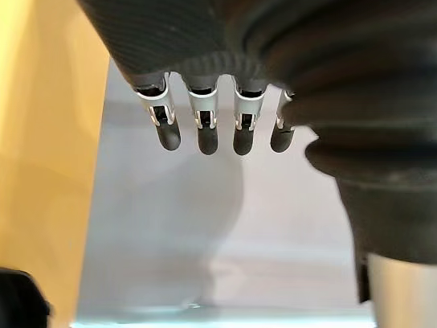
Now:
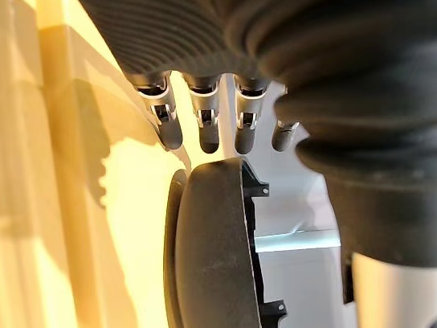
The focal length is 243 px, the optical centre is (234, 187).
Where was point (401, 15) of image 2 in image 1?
on the gripper
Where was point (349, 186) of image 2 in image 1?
on the gripper
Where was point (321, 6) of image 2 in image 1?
on the gripper
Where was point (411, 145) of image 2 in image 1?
on the gripper
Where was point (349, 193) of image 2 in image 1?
on the gripper
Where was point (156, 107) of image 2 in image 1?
on the gripper
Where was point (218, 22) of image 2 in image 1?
on the gripper
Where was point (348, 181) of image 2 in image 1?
on the gripper
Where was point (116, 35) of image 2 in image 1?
on the gripper
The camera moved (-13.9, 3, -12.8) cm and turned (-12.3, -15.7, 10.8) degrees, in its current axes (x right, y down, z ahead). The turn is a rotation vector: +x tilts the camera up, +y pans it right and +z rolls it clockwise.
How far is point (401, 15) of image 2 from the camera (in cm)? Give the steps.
Same point in image 1: it moves with the camera, so can't triangulate
Estimated depth ≈ 4.4 cm
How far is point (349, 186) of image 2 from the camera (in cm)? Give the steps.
Same point in image 1: it moves with the camera, so can't triangulate
Estimated depth ≈ 6.2 cm
